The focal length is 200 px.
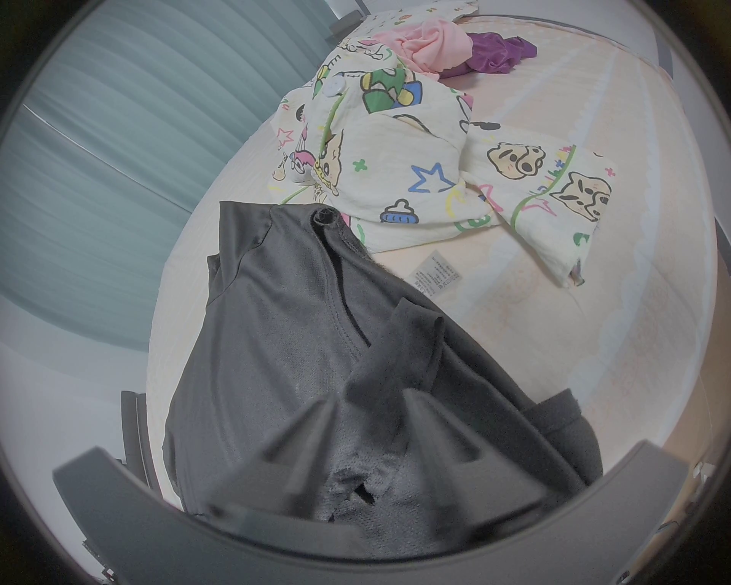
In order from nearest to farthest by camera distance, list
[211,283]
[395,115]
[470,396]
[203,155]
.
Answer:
[470,396] → [395,115] → [211,283] → [203,155]

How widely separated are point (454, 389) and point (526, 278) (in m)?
0.074

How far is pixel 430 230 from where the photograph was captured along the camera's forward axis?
106mm

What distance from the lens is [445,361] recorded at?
2.93 inches

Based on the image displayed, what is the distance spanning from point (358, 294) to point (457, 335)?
6.7cm

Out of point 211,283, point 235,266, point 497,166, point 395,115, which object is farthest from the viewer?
point 211,283

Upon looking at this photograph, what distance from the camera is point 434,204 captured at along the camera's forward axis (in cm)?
9.3

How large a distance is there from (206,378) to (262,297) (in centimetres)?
14.1

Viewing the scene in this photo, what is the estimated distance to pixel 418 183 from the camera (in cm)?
10.0

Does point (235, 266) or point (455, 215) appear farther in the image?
point (235, 266)

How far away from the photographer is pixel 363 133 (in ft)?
0.297

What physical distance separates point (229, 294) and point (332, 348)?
17.3 cm

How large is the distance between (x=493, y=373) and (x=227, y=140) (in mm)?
1628

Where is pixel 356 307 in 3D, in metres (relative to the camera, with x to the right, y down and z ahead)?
(-0.006, 0.010, 0.130)

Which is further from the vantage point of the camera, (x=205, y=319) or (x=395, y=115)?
(x=205, y=319)

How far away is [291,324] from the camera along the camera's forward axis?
0.496ft

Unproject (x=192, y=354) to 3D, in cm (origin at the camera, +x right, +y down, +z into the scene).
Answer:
(-26.3, 9.4, 23.3)

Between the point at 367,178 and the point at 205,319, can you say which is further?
the point at 205,319

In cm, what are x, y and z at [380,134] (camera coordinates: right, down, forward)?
(0.8, -8.6, 8.9)

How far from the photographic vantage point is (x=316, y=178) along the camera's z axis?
0.435 feet

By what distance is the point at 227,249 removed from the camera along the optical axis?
0.224 m

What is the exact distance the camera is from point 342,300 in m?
0.133
